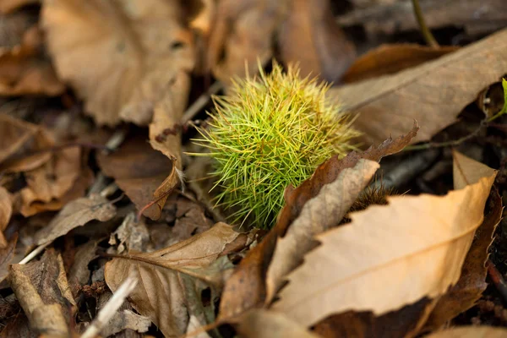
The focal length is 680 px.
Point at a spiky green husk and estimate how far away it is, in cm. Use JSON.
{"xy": [272, 141], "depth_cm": 23.7}
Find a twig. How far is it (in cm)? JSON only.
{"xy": [200, 102], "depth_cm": 30.6}
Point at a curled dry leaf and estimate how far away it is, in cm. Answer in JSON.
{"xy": [388, 261], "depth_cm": 19.9}
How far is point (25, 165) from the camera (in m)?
0.29
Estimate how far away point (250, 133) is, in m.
0.24
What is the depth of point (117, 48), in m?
0.33
